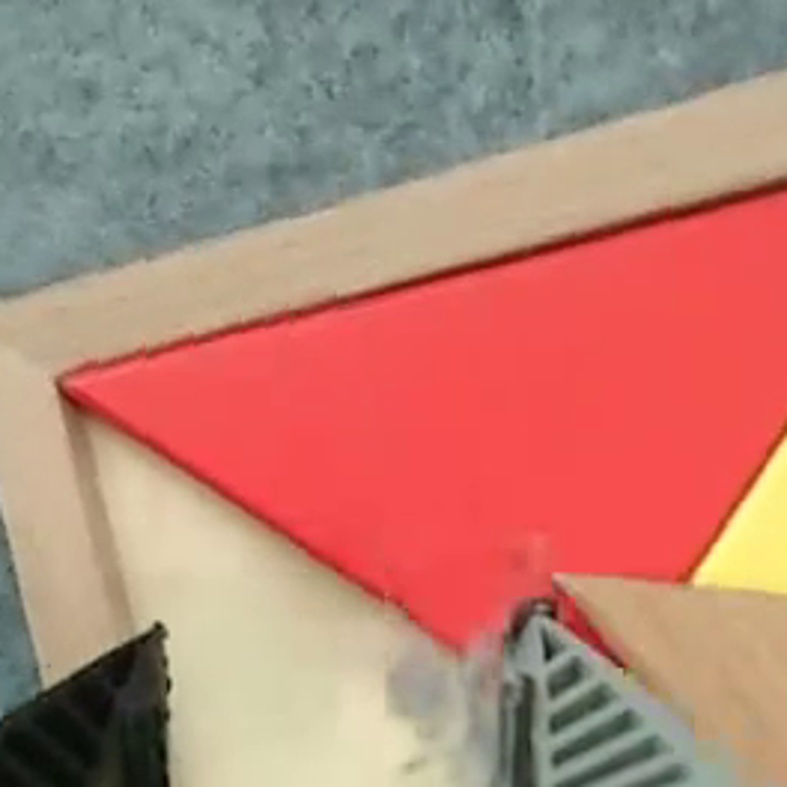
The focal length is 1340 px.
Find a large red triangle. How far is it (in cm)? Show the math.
Location: (469, 433)
Endpoints: (509, 261), (589, 569)
Size in the image = sqrt((589 - 509)^2 + (569 - 261)^2) = 318 px
Real size: about 3.3 cm
Distance from the camera = focal length * real size / size in the image = 1340 * 3.3 / 318 = 13.9 cm
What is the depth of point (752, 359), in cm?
13.5
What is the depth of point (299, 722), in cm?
15.1
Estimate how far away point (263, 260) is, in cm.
14.5
